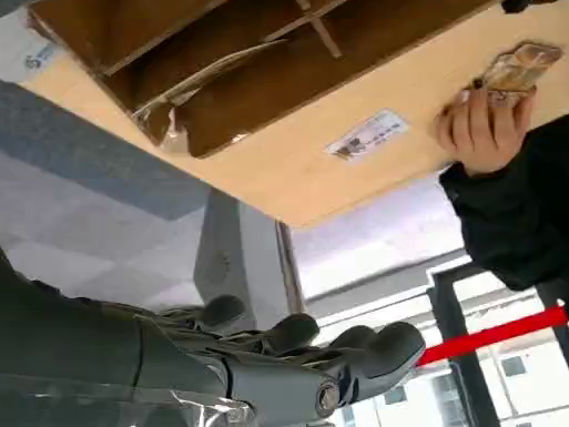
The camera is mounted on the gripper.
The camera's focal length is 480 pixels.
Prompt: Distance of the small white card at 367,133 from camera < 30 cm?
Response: nope

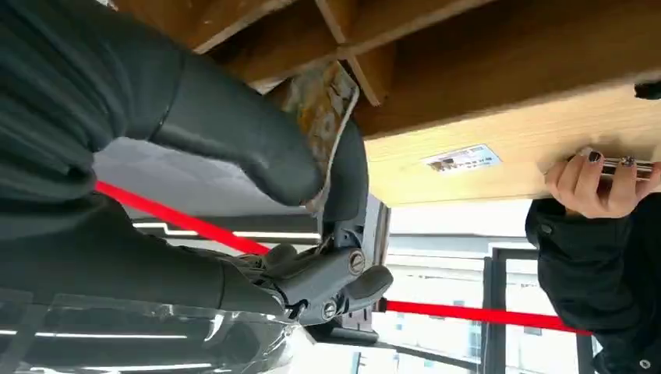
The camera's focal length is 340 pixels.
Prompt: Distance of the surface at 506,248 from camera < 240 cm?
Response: nope

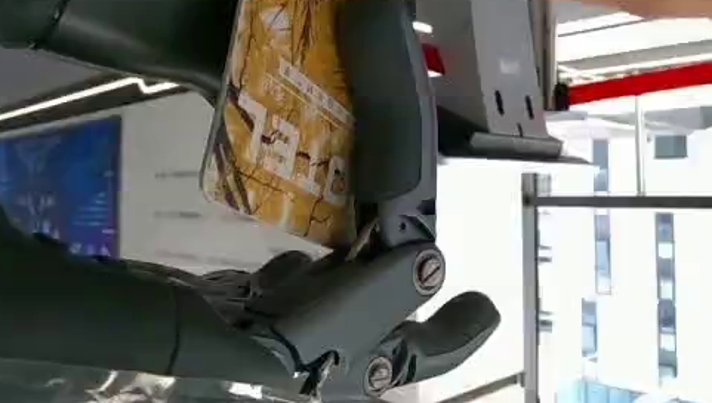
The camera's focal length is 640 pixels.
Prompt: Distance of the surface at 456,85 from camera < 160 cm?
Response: yep

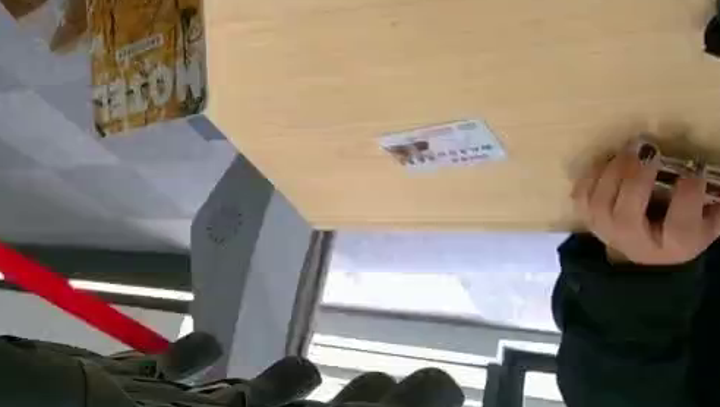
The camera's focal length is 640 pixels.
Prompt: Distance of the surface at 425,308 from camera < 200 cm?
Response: nope

